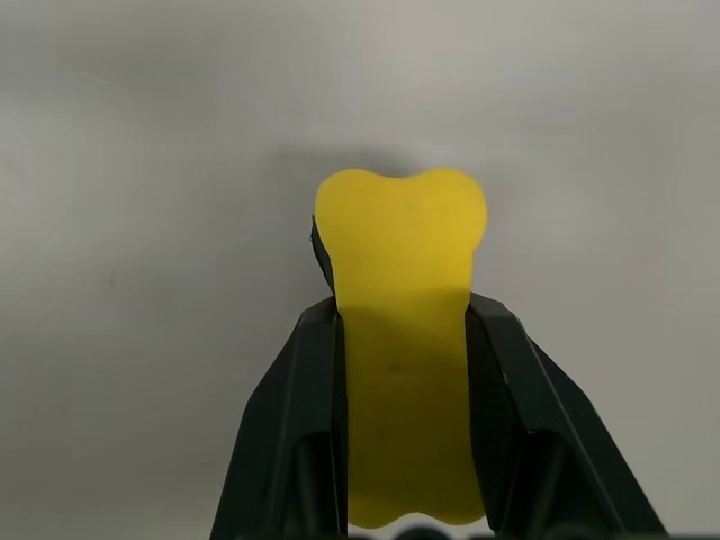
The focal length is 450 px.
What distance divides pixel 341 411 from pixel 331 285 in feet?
0.098

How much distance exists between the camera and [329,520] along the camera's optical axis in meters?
0.066

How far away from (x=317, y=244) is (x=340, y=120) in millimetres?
34

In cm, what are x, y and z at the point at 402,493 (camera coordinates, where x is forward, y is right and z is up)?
(8.1, 0.9, -4.1)

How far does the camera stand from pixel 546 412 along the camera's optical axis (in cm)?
6.2

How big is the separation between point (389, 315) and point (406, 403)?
0.65 inches

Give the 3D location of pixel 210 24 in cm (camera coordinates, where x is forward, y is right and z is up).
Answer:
(10.1, -3.3, 5.6)

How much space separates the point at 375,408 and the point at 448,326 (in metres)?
0.020

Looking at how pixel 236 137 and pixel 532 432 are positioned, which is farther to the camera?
pixel 236 137

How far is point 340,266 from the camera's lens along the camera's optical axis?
0.083m

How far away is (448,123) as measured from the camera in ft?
0.356

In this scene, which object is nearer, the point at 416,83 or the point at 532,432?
the point at 532,432

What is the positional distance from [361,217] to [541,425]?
46mm

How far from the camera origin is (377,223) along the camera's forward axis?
3.29 inches

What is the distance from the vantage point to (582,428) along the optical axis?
6.1 centimetres

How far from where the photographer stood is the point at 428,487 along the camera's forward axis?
0.082 m

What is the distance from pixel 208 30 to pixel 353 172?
52mm

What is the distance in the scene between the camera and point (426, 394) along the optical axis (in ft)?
0.270

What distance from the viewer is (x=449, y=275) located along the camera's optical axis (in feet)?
0.276

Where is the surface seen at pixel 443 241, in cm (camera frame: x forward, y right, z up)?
(8.4, 1.7, 0.5)

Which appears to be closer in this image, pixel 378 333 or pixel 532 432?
pixel 532 432
